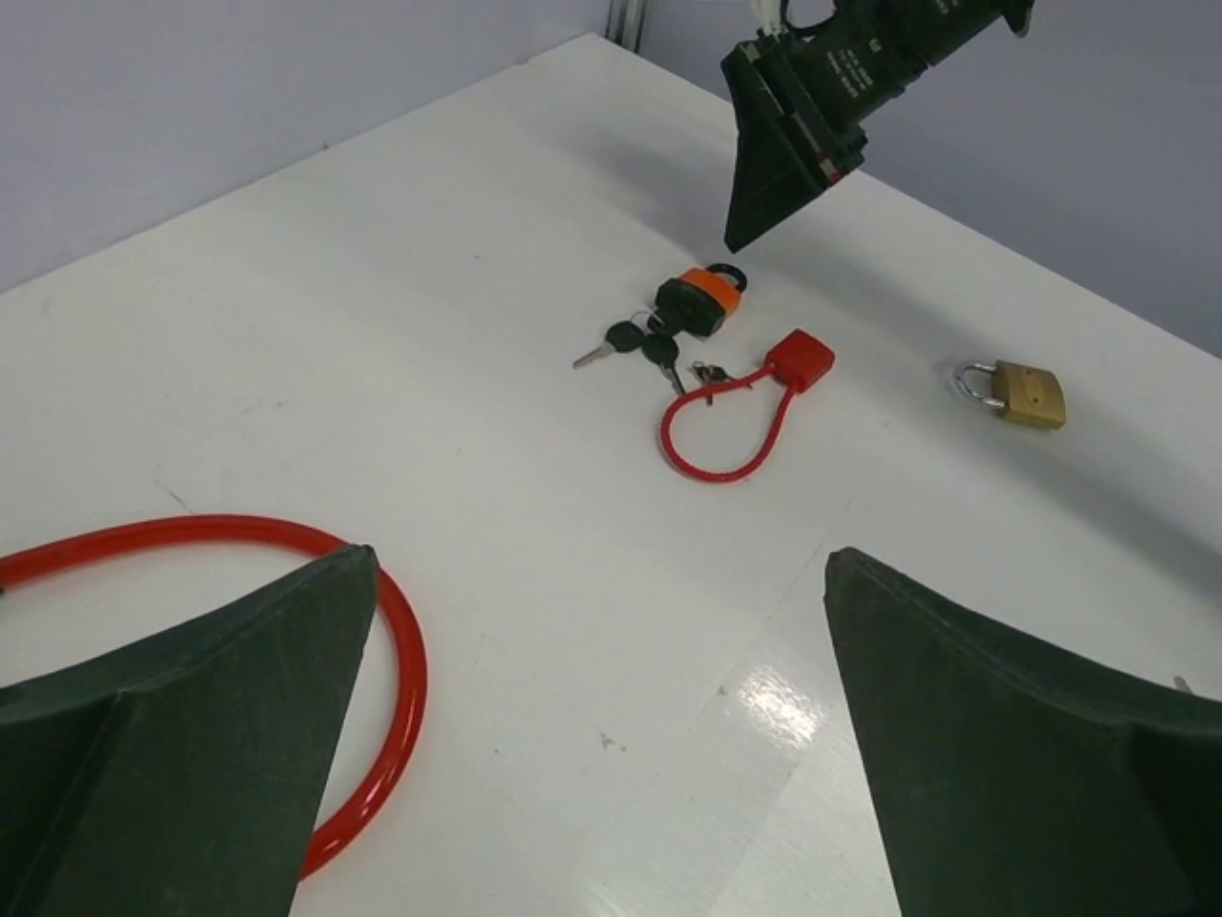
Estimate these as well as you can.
1. For someone behind the camera facing the same way, is the brass padlock on their left-hand side?
No
2. If the key at (625, 335) slides right in the image, does the sideways gap between it and the brass padlock get smaller?
Yes
